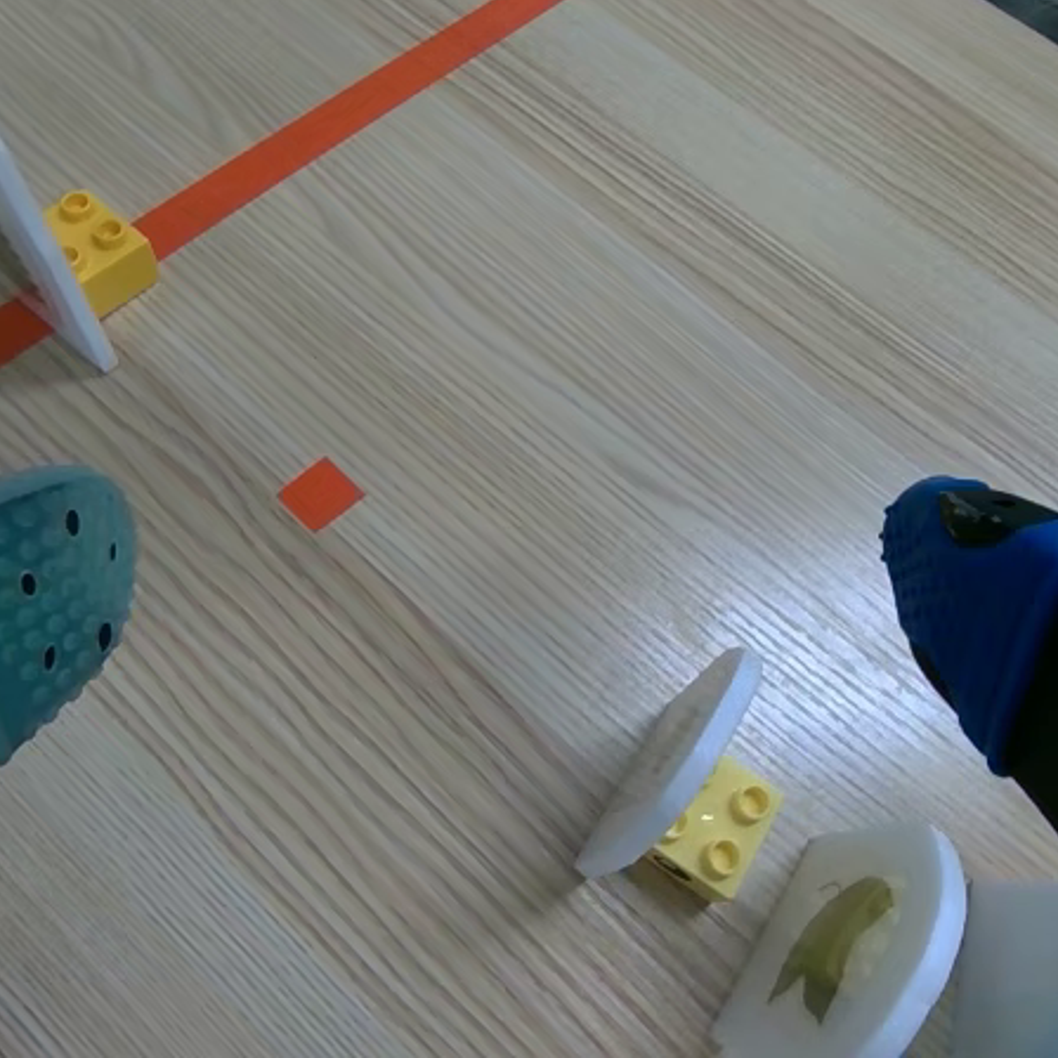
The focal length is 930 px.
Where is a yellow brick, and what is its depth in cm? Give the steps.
Position in the image: (112, 256)
Edges: (76, 191), (131, 295)
Size in the image = √((131 − 76)² + (295 − 191)²) = 118 px
Physical size ≈ 3.7 cm
Distance from the camera = focal length × physical size / size in the image = 930 × 3.7 / 118 = 29.2 cm
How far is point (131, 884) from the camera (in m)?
0.237
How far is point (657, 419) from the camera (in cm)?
31.8
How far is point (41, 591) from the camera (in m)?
0.105
